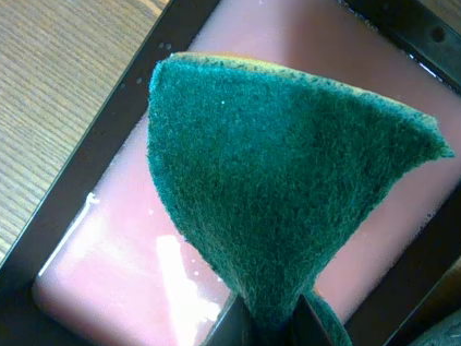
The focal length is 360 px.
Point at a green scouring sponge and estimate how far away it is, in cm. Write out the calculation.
Pixel: (282, 147)
Edge pixels: (231, 290), (318, 76)
Size in the image = sqrt((318 - 231)^2 + (290 - 76)^2) = 231 px
Physical size ≈ 5.2 cm
Depth = focal length * physical size / size in the image = 360 * 5.2 / 231 = 8.1 cm
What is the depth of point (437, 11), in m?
0.199
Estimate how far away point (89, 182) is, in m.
0.202
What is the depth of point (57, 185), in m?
0.176
